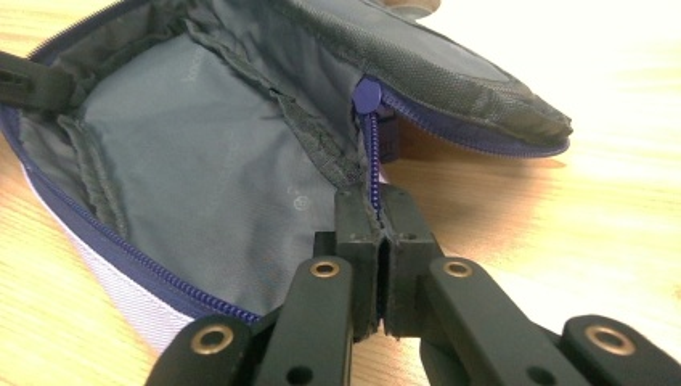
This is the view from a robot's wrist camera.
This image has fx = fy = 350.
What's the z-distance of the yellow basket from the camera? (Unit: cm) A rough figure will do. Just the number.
Yellow basket not found.
